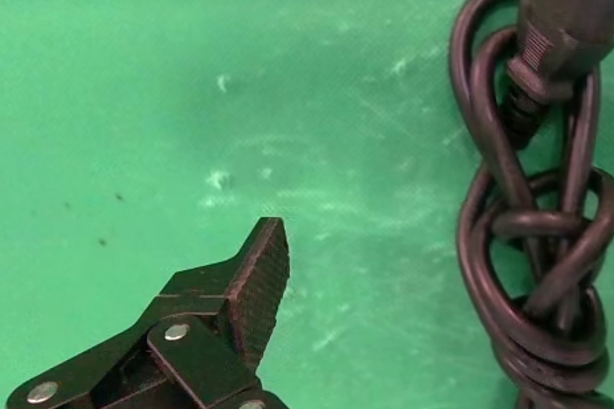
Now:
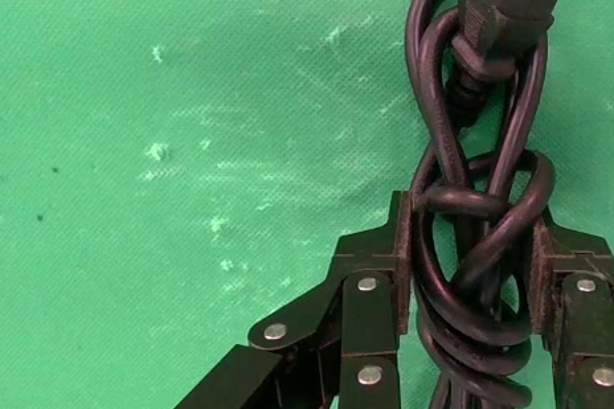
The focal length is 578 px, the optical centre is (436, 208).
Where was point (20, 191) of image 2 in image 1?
[83, 217]
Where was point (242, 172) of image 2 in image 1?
[303, 201]
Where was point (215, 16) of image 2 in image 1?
[279, 46]
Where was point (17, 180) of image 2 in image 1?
[81, 207]
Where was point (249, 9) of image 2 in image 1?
[314, 40]
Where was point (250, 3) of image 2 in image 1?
[315, 33]
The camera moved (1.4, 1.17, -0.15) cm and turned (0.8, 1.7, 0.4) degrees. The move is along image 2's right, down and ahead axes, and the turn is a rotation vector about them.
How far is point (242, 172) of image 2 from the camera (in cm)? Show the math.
In image 1: (303, 201)
Lens distortion: small
Corrected for the turn = (303, 201) rotated by (-0.8, -1.7, -0.4) degrees = (285, 210)
Shift in x = 285 − 242 = 43 px
Pixels from centre = 285 − 436 = -151 px
Depth = (focal length × move right − pixels from centre × move ahead) ÷ shift = (578 × 1.4 − (-151) × (-0.15)) ÷ 43 = (809.2 − 22.65) ÷ 43 = 786.55 ÷ 43 = 18.3 cm
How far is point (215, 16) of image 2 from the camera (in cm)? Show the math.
In image 1: (279, 46)
Lens distortion: small
Corrected for the turn = (279, 46) rotated by (-0.8, -1.7, -0.4) degrees = (260, 54)
Shift in x = 260 − 215 = 45 px
Pixels from centre = 260 − 436 = -176 px
Depth = (focal length × move right − pixels from centre × move ahead) ÷ shift = (578 × 1.4 − (-176) × (-0.15)) ÷ 45 = (809.2 − 26.4) ÷ 45 = 782.8 ÷ 45 = 17.4 cm
